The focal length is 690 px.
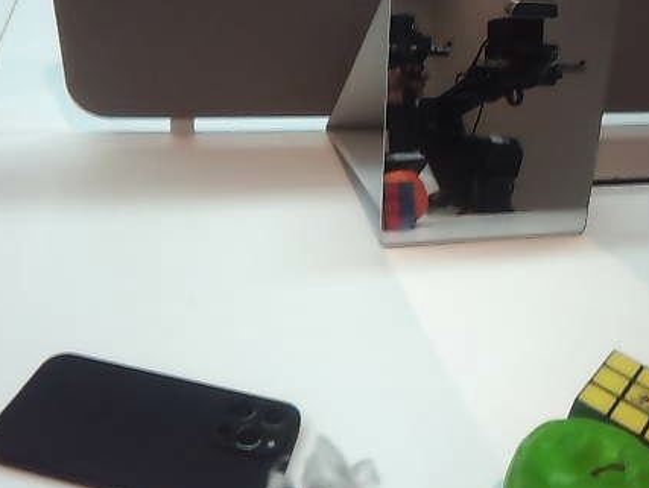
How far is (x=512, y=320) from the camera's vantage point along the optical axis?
0.51 m

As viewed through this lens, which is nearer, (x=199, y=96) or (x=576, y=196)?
(x=576, y=196)

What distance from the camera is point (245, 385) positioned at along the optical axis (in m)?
0.44

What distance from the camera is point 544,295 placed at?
0.54m

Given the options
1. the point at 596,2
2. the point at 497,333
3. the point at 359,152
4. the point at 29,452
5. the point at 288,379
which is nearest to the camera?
the point at 29,452

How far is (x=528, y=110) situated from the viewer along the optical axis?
0.56 meters

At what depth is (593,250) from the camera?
598 mm

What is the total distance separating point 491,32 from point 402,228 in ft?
0.56

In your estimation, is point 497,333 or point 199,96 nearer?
point 497,333

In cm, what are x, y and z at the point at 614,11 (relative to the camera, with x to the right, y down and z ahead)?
(23.7, -19.0, 55.1)

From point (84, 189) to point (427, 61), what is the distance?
1.025ft

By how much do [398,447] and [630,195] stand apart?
41.7 cm

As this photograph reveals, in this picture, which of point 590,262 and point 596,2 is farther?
point 590,262

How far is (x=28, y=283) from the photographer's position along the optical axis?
0.51 metres

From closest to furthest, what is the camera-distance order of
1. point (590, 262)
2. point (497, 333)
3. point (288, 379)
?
point (288, 379)
point (497, 333)
point (590, 262)

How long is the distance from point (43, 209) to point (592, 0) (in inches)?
18.73

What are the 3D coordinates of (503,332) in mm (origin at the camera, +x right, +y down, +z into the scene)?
(132, 65, 501)

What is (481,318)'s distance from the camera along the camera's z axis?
51.1cm

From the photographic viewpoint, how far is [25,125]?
0.70m

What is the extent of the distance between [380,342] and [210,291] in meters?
0.13

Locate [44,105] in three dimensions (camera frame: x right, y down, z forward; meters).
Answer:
(-0.287, -0.142, 0.733)

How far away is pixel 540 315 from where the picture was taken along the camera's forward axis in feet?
1.70

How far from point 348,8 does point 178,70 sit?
0.562 ft
